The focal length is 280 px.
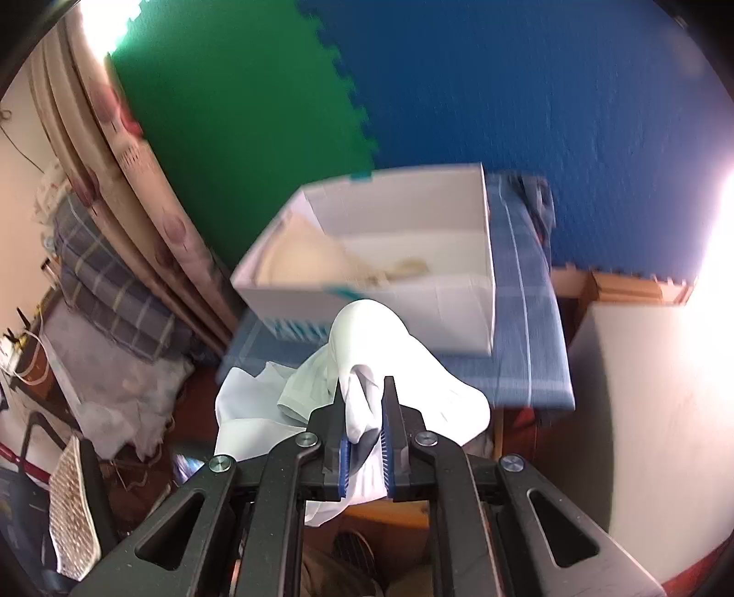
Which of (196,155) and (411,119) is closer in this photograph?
(411,119)

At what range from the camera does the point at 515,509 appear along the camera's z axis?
47 millimetres

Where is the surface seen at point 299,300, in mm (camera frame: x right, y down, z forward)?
(-69, -10, 297)

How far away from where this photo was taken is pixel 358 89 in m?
0.422

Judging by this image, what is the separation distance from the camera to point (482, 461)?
0.070 m

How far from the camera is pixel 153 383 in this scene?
0.908 metres

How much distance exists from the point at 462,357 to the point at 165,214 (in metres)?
0.642

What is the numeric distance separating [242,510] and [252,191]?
0.800m

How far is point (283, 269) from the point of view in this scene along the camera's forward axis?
34.8 centimetres

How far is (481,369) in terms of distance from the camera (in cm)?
26.1

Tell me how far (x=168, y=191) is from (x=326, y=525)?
0.918 meters

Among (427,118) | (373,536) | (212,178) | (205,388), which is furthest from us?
(205,388)

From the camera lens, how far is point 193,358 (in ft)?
3.550

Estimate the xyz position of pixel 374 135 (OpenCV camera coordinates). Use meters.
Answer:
(0.020, -0.360, 0.503)

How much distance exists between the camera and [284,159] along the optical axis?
1.959 feet

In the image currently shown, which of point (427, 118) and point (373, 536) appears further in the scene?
point (373, 536)

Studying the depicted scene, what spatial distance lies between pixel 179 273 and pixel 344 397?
2.987 ft

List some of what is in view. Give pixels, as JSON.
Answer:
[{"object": "open white shoe box", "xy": [381, 294]}]
